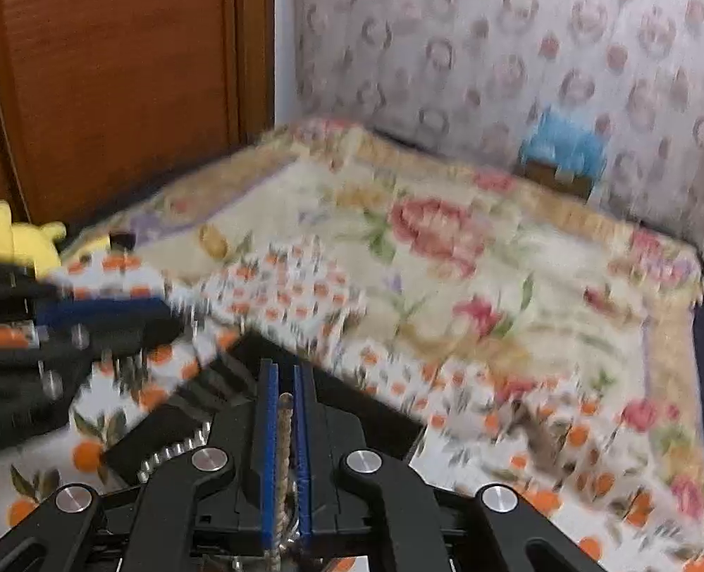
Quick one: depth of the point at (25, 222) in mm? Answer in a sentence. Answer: The depth of the point at (25, 222) is 758 mm.
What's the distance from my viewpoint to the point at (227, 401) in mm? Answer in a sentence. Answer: The camera depth at the point at (227, 401) is 274 mm.
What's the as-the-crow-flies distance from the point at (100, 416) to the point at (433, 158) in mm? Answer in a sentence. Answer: The point at (100, 416) and the point at (433, 158) sit about 1235 mm from each other.
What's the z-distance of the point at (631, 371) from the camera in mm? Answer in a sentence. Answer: The camera depth at the point at (631, 371) is 709 mm.
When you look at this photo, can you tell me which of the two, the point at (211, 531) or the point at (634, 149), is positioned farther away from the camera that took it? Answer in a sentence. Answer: Between the point at (211, 531) and the point at (634, 149), the object deeper in the scene is the point at (634, 149).
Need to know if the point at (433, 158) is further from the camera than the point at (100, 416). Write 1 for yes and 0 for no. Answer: 1
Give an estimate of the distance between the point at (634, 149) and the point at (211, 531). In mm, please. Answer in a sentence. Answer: Measured point to point, the point at (634, 149) and the point at (211, 531) are 2025 mm apart.
